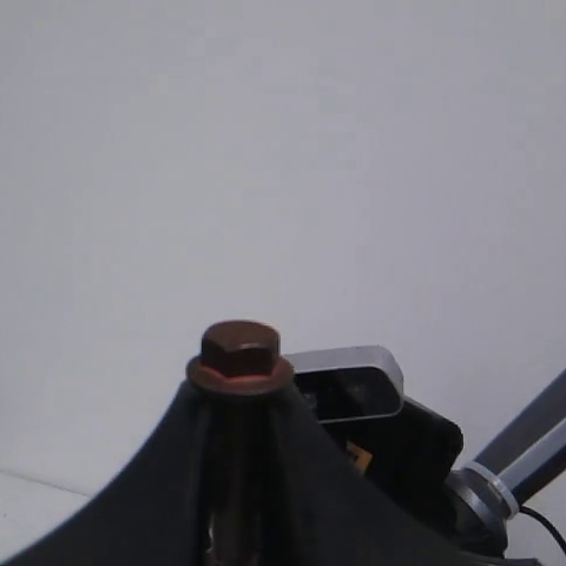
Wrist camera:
how wide the bolt @ (238,348) is?
=> 1.4 cm
In this picture, how far from the camera is the bolt @ (238,348)?
=> 10.1 cm
